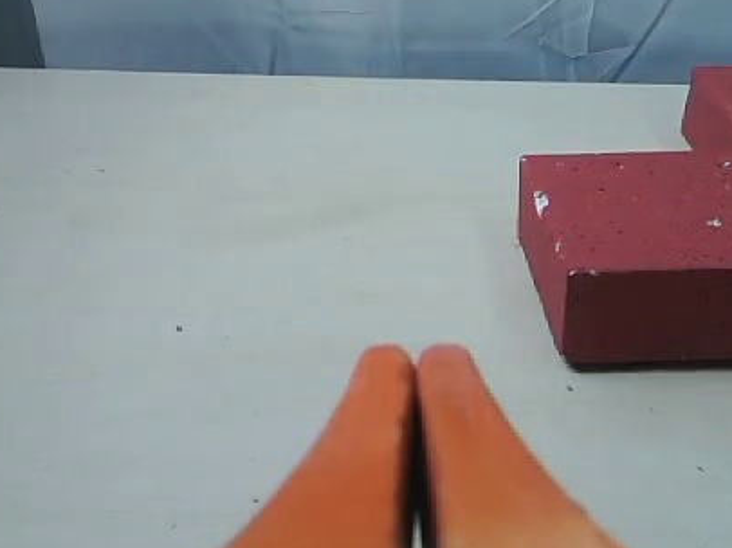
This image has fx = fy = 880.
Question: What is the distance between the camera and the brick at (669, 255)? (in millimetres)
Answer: Somewhere near 388 millimetres.

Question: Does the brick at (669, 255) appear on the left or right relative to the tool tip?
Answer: My answer: right.

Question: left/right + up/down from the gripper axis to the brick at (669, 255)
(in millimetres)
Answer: You'd move 114 millimetres to the right and 95 millimetres down.

